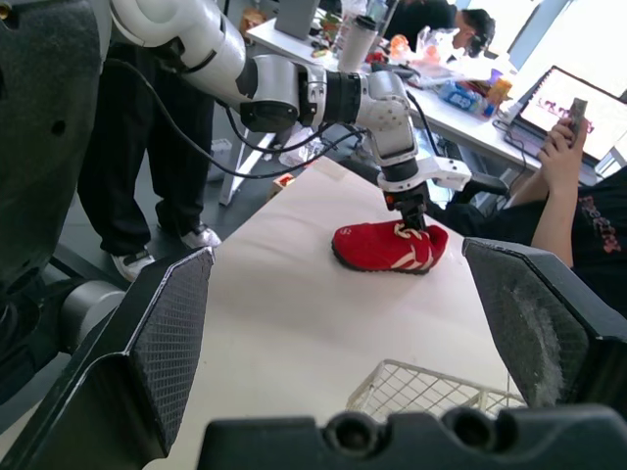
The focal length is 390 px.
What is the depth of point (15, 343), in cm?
34.5
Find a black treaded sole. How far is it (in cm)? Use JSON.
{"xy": [345, 263], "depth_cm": 51.1}
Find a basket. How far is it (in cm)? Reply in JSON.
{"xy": [399, 394], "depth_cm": 39.4}
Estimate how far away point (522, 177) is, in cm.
109.2
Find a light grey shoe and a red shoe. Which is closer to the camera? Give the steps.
Light grey shoe: pixel (129, 264), depth ≈ 116.0 cm
Red shoe: pixel (366, 247), depth ≈ 49.4 cm
Depths: 49.4 < 116.0
Answer: red shoe
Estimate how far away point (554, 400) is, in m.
0.066
